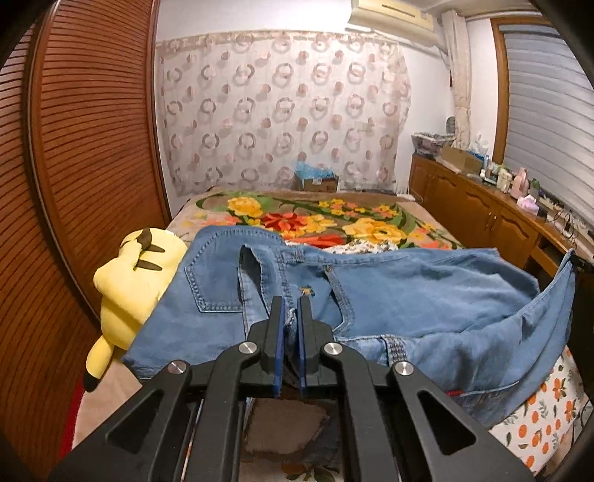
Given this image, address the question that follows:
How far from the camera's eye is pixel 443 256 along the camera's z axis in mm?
347

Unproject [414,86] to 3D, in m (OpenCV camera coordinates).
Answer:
(1.153, -1.516, 1.509)

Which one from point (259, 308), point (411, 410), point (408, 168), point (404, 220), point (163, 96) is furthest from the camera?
point (408, 168)

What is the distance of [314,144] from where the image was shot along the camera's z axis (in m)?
1.821

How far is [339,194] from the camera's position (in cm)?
142.2

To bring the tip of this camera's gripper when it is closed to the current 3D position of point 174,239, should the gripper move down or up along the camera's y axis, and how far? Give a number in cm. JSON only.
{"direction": "up", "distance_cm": 6.2}

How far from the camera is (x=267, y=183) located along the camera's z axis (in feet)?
6.427

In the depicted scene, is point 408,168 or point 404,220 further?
point 408,168

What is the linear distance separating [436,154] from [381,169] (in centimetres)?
55.8

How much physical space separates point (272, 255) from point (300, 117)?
1.793m

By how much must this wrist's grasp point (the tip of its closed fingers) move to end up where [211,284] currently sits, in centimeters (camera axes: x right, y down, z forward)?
(-9.5, 0.9, 13.1)

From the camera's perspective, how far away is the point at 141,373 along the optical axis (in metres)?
0.147

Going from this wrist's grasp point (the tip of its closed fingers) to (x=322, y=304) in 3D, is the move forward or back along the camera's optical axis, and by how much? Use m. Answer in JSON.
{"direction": "forward", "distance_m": 0.145}

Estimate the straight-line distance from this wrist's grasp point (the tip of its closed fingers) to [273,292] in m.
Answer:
0.117

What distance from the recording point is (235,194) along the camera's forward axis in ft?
4.042

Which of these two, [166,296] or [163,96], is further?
[163,96]

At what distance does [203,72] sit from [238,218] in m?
1.432

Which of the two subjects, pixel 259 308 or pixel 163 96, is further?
pixel 163 96

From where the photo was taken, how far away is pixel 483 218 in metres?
1.157

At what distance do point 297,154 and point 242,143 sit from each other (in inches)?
19.09

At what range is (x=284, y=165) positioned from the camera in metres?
1.892

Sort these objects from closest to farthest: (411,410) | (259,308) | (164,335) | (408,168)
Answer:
1. (411,410)
2. (164,335)
3. (259,308)
4. (408,168)

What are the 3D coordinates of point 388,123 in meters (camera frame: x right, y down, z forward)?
(0.870, -1.125, 1.703)

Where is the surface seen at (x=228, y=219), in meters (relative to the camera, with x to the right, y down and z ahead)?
(-0.281, -0.133, 0.997)

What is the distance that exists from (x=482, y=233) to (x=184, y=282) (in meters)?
1.729

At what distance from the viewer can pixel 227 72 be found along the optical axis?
54.78 inches

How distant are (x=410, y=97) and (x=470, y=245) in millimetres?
1427
